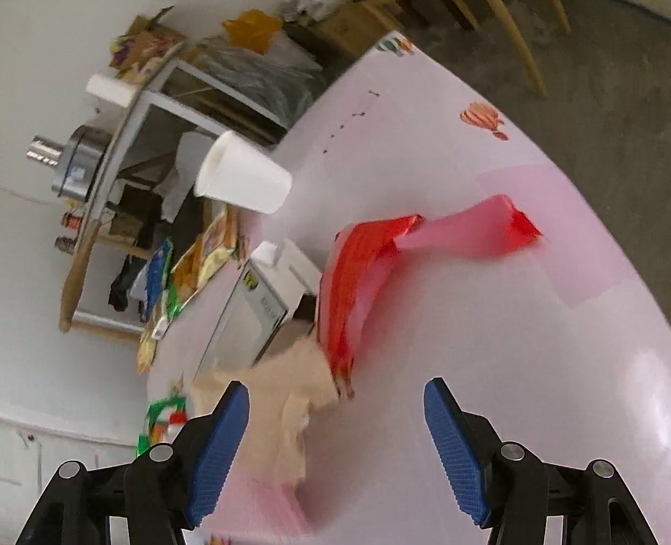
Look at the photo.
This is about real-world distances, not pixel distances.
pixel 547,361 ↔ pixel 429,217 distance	4.3 in
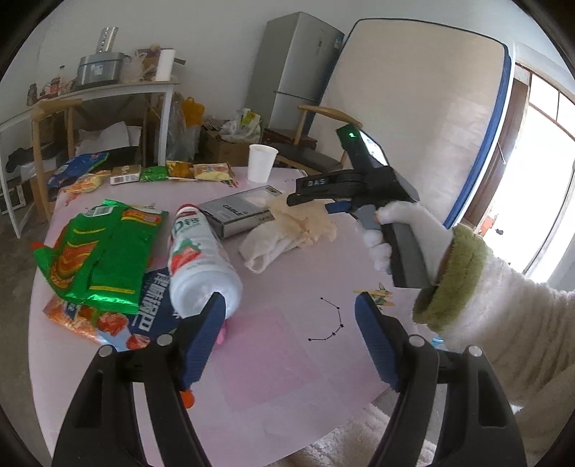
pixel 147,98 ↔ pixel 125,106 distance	10.6 in
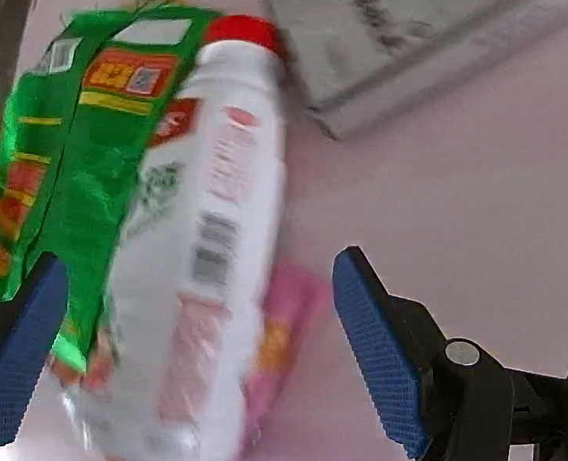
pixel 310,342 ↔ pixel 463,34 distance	5.3 in
